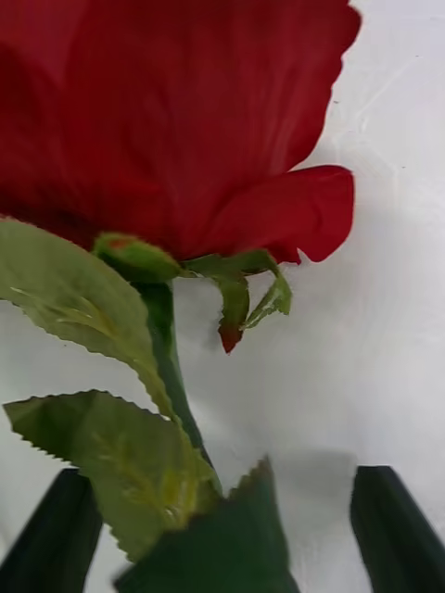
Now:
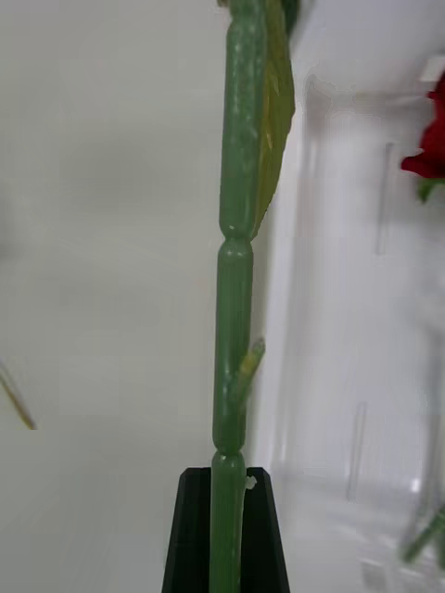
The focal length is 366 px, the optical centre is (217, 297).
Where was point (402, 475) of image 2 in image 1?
out of view
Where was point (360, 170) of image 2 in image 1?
out of view
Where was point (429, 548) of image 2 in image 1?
out of view
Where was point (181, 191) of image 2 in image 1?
out of view
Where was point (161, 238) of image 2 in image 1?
out of view
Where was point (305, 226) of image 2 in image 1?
out of view
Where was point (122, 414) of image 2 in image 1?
out of view
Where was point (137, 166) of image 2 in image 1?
out of view
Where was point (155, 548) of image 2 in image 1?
out of view
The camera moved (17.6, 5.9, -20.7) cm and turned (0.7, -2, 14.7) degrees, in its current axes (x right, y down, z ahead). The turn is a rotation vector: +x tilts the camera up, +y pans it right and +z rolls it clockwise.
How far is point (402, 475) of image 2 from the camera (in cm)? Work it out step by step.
Match in image 1: out of view, so can't triangulate
Depth by eye ~ 25.1 cm
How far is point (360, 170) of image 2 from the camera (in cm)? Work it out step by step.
Match in image 1: out of view, so can't triangulate
Depth by eye ~ 24.7 cm
